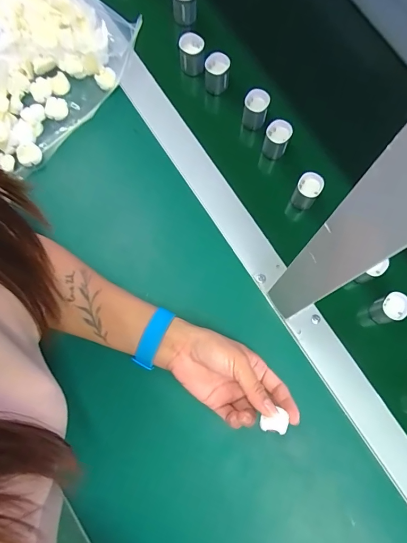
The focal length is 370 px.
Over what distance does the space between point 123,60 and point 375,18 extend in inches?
13.84

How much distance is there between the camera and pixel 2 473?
0.198m

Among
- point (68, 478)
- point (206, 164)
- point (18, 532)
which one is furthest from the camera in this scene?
point (206, 164)

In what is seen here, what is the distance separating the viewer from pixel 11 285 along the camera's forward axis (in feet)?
0.867

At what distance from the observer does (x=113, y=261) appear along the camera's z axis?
439 millimetres

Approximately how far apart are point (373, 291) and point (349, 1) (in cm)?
43.6

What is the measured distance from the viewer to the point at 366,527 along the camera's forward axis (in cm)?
34.4

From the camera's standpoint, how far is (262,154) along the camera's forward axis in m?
0.479

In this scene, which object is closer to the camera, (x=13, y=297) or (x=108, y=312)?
(x=13, y=297)

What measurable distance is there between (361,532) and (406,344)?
219mm

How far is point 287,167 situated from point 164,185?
0.156 meters

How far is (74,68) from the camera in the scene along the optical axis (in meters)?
0.493

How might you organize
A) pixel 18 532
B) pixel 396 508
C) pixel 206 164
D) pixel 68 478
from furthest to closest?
pixel 206 164
pixel 396 508
pixel 68 478
pixel 18 532

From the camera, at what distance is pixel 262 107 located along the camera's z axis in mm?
477

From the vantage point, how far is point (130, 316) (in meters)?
0.364

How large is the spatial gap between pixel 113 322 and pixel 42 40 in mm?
367

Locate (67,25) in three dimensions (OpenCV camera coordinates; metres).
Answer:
(-0.167, -0.301, 0.485)

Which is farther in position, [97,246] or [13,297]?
[97,246]

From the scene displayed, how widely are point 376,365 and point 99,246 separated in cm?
38.2

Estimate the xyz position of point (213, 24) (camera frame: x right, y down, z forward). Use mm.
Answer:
(15, -347, 554)

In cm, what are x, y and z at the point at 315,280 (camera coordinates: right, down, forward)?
(8.2, 0.9, 26.7)

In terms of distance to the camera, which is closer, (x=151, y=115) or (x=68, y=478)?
(x=68, y=478)

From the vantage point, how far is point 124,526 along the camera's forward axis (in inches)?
14.03
